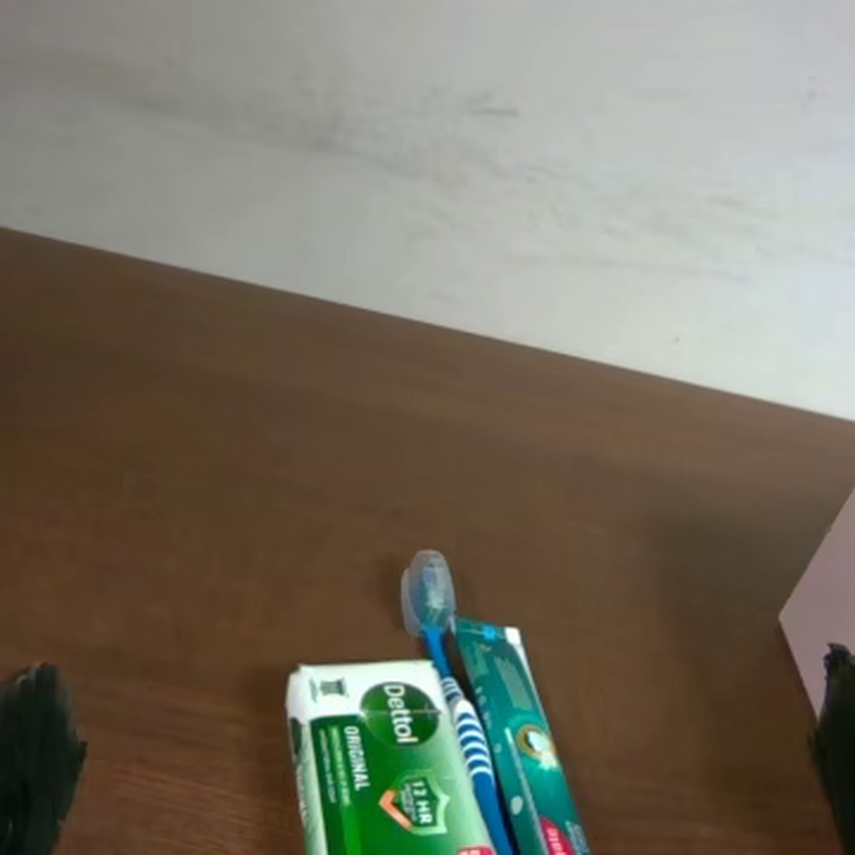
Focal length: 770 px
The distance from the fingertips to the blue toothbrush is twenty-four centimetres.
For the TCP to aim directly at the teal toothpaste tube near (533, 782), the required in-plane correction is three centimetres to the right and fifteen centimetres down.
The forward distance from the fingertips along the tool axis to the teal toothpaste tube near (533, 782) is eleven centimetres.
